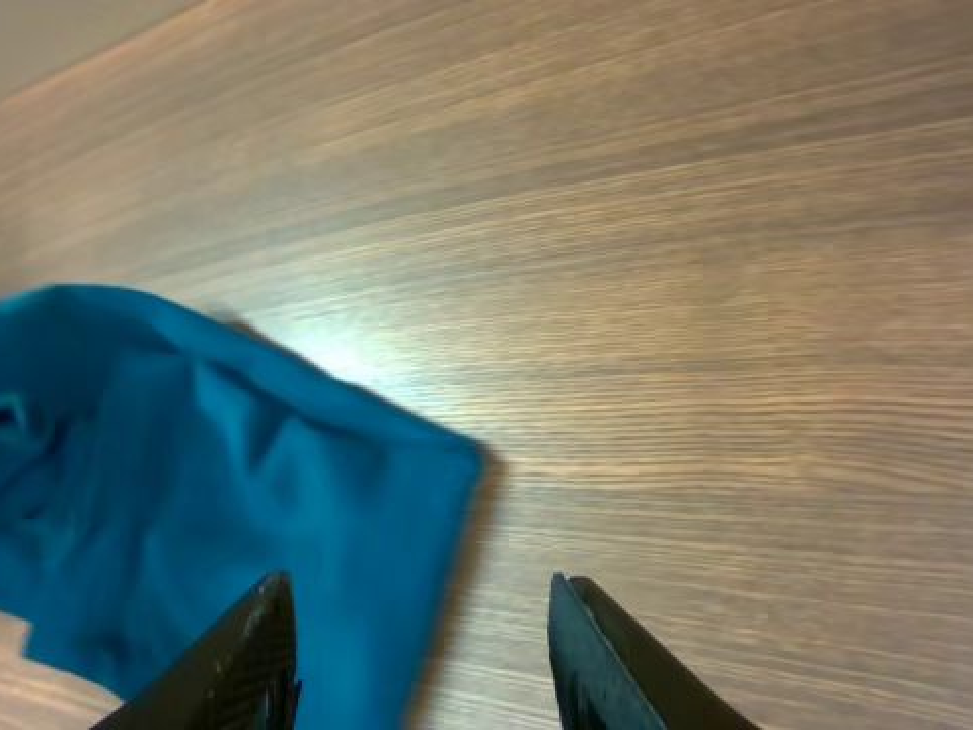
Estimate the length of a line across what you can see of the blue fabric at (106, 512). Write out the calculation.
Real size: about 24.2 cm
Edge pixels: (71, 672), (155, 298)
Apparent size = sqrt((155 - 71)^2 + (672 - 298)^2) = 383 px
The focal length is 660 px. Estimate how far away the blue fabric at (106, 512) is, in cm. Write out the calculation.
Distance = focal length * real size / apparent size = 660 * 24.2 / 383 = 41.7 cm
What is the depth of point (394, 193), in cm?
38.7
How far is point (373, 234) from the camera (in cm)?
38.7
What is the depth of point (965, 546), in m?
0.229
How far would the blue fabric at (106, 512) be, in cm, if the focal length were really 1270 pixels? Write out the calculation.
Distance = focal length * real size / apparent size = 1270 * 24.2 / 383 = 80.2 cm
